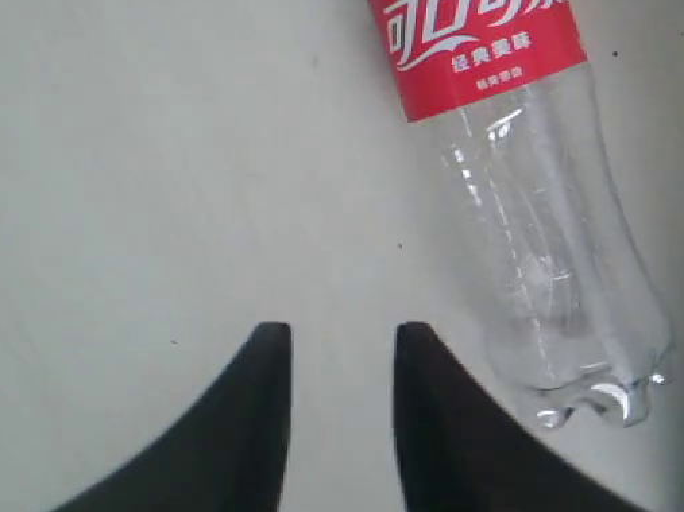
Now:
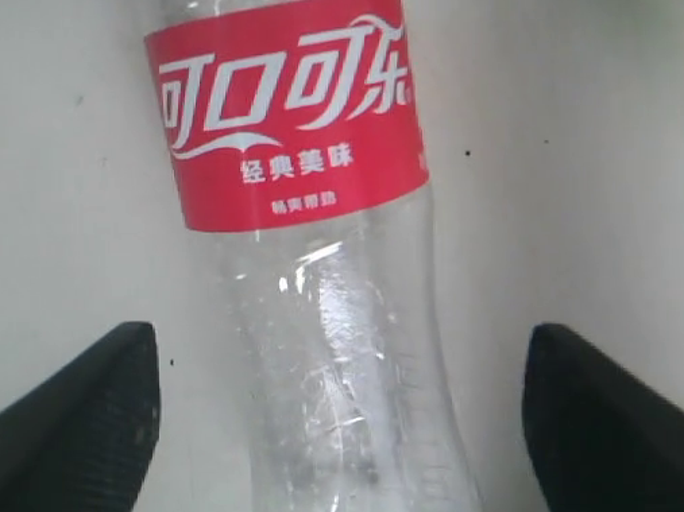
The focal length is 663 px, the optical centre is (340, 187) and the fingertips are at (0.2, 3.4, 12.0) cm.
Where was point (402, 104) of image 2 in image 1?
[560, 2]
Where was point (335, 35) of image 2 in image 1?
out of view
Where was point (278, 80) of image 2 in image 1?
out of view
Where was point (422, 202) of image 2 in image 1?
[585, 77]
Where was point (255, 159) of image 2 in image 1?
[461, 54]
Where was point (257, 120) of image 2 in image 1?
[459, 26]
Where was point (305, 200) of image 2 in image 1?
[500, 76]
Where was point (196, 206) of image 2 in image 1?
[420, 101]
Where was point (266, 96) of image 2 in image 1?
[464, 8]
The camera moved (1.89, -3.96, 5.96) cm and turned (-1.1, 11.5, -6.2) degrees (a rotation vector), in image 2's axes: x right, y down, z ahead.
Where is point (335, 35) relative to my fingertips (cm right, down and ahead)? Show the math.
Match in image 1: out of view, so can't triangulate
Depth by eye ≈ 13.8 cm
Right of the camera = (x - centre x) × depth / focal length = (335 - 340) × 13.8 / 663 = -0.1 cm
Down from the camera = (y - centre y) × depth / focal length = (35 - 187) × 13.8 / 663 = -3.2 cm
Offset = (right, down, depth) - fingertips = (-0.1, -3.2, 13.8) - (0.2, 3.4, 12.0) = (-0.3, -6.6, 1.8) cm
Between the fingers? no
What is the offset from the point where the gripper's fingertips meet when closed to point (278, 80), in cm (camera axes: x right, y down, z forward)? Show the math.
Match in image 1: out of view, so can't triangulate
Depth by eye ≈ 13.6 cm
Right of the camera = (x - centre x) × depth / focal length = (278 - 340) × 13.6 / 663 = -1.3 cm
Down from the camera = (y - centre y) × depth / focal length = (80 - 187) × 13.6 / 663 = -2.2 cm
Offset = (right, down, depth) - fingertips = (-1.3, -2.2, 13.6) - (0.2, 3.4, 12.0) = (-1.5, -5.6, 1.6) cm
Between the fingers? no
